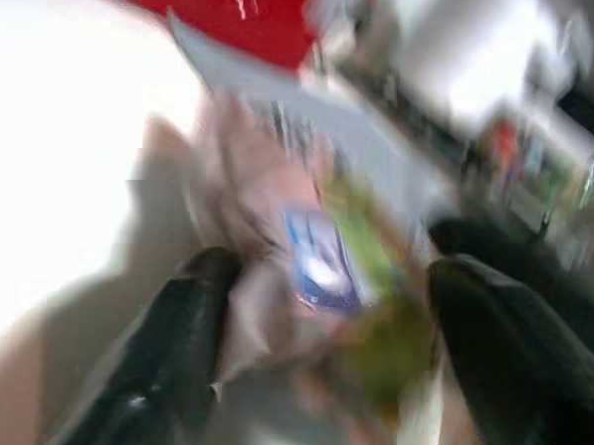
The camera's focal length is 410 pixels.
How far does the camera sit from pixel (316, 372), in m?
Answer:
Close to 0.087 m.
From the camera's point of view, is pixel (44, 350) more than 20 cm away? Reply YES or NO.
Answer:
NO.
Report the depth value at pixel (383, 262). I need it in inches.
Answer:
Approximately 3.9 in.
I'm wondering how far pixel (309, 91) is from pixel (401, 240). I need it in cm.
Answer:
That's roughly 33.8 cm.
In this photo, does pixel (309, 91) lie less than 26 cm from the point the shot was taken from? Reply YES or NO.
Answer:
NO.
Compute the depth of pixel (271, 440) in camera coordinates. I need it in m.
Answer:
The depth is 0.094 m.
